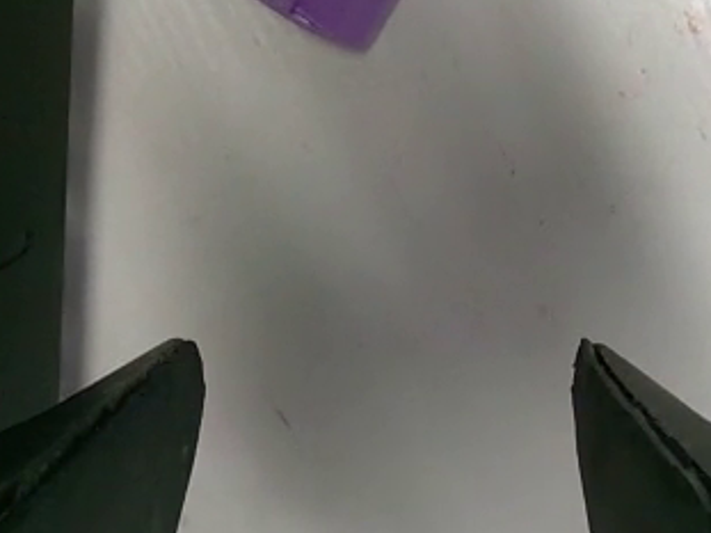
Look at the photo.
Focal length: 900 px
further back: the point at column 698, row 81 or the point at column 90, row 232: point at column 90, row 232
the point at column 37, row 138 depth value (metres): 0.202
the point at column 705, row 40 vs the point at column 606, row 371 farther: point at column 705, row 40
